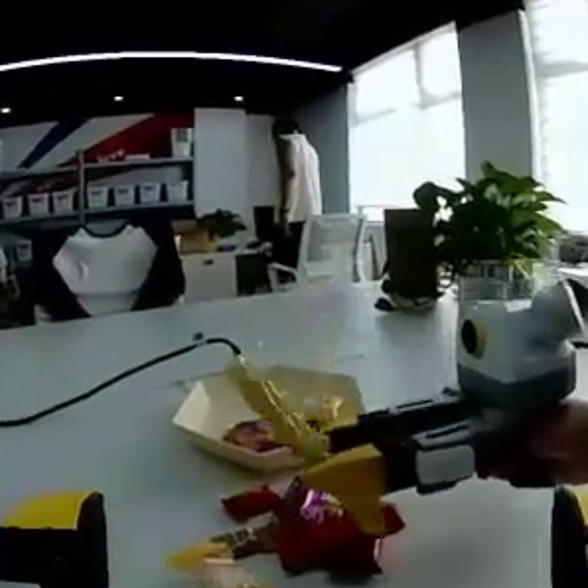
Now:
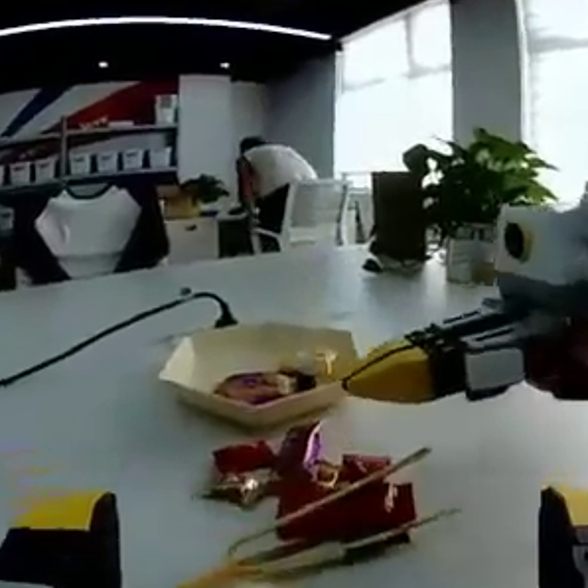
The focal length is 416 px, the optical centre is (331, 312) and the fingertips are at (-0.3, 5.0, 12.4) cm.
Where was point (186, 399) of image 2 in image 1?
[198, 444]
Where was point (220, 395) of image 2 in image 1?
[229, 442]
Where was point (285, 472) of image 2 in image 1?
[285, 516]
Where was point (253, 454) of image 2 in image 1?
[259, 499]
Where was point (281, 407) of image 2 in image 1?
[283, 456]
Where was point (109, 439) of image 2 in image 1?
[125, 480]
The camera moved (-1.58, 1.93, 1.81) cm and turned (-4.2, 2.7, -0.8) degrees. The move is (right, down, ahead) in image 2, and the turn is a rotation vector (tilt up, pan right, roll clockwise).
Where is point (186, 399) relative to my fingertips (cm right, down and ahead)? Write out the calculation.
Same point in image 1: (198, 444)
Lens distortion: too large to triangulate
Depth ≈ 35.6 cm
Right of the camera ≈ -13.2 cm
Down from the camera ≈ 7.9 cm
Offset = (right, down, depth) - fingertips = (-13.2, 7.9, 35.6) - (-0.3, 5.0, 12.4) = (-12.9, 2.9, 23.2) cm
Between the fingers? no
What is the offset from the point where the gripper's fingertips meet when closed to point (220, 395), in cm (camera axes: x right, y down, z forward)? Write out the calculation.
Same point in image 1: (229, 442)
Lens distortion: too large to triangulate
Depth ≈ 36.4 cm
Right of the camera ≈ -10.1 cm
Down from the camera ≈ 7.5 cm
Offset = (right, down, depth) - fingertips = (-10.1, 7.5, 36.4) - (-0.3, 5.0, 12.4) = (-9.8, 2.5, 24.0) cm
Between the fingers? no
